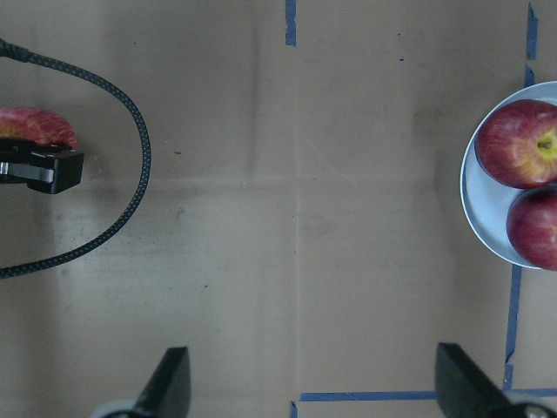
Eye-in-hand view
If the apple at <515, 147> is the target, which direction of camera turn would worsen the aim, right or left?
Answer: left
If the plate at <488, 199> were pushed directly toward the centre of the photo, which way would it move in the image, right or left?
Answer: left
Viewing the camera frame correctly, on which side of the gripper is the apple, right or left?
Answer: right
